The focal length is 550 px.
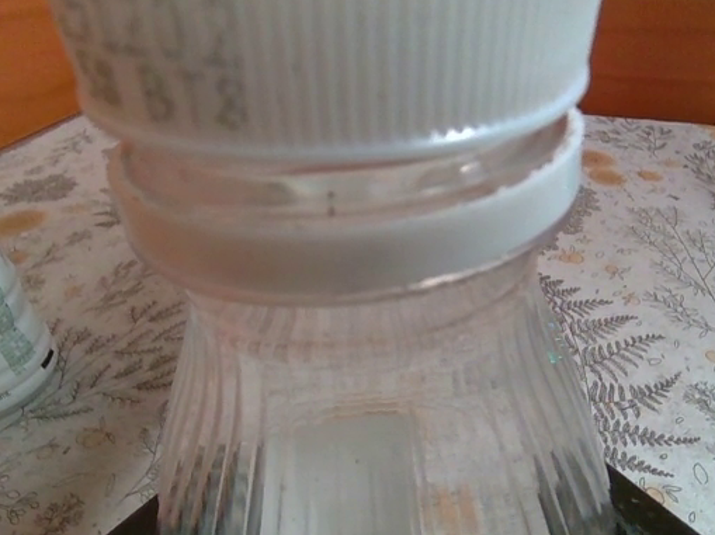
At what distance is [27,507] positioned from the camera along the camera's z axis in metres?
0.229

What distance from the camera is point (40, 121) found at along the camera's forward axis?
2.131 ft

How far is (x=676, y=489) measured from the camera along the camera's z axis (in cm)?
21.8

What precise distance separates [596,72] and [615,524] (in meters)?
0.648

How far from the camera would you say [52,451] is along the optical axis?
253 mm

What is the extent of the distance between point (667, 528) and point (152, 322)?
0.309m

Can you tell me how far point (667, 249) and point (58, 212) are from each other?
460 millimetres

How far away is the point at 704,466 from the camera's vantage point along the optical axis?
0.225m

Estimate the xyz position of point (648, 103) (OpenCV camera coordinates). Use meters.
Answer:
(0.335, -0.190, 0.614)

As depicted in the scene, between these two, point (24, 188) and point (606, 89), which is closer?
point (24, 188)

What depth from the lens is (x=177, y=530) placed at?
67mm

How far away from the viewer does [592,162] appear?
491mm

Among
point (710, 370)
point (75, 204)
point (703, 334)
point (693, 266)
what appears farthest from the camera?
point (75, 204)

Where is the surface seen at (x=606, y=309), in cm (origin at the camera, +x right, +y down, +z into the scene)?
(14.8, 2.5, 31.7)

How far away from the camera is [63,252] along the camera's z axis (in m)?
0.397

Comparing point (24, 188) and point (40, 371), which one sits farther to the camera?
point (24, 188)

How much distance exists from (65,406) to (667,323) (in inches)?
12.83
